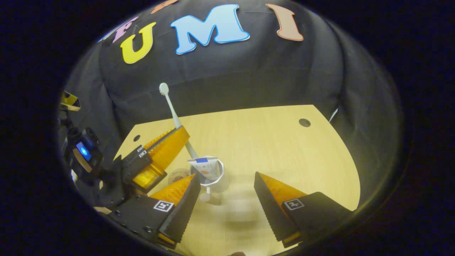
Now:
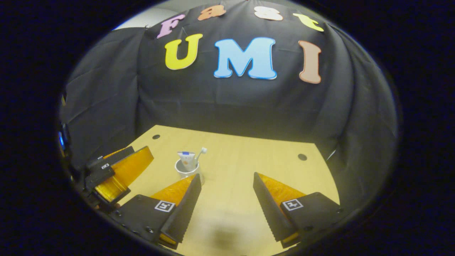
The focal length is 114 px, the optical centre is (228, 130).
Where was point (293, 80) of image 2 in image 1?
[270, 39]
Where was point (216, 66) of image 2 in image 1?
[176, 44]
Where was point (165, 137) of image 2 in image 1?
[145, 135]
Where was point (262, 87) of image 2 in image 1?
[235, 50]
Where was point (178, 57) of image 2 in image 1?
[135, 50]
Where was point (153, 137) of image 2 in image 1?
[134, 139]
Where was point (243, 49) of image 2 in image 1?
[203, 20]
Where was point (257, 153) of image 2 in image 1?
[250, 127]
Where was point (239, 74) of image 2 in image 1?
[204, 43]
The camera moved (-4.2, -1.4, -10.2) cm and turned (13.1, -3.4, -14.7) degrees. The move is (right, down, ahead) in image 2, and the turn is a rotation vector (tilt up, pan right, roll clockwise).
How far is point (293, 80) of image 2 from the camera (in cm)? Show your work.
Match in image 1: (270, 39)
Lens distortion: too large to triangulate
Depth by eye ≈ 51.4 cm
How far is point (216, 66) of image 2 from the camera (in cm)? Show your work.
Match in image 1: (176, 44)
Lens distortion: too large to triangulate
Depth by eye ≈ 58.4 cm
